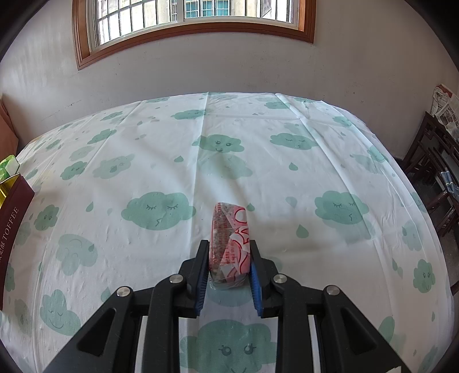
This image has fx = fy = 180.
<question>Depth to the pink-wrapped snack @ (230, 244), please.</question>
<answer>9.9 cm</answer>
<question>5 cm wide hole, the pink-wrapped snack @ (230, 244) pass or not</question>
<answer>yes</answer>
